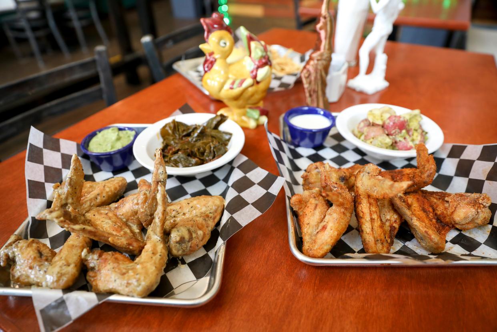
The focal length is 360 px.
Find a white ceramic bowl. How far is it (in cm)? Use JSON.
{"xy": [155, 142], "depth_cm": 52.1}
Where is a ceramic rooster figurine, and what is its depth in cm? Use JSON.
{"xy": [236, 75], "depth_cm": 57.8}
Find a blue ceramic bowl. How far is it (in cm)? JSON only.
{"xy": [112, 156], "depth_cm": 49.0}
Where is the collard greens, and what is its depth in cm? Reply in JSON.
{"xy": [194, 142], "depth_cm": 51.4}
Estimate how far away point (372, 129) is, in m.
0.532
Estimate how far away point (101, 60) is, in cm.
70.7
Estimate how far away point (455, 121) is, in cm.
62.5
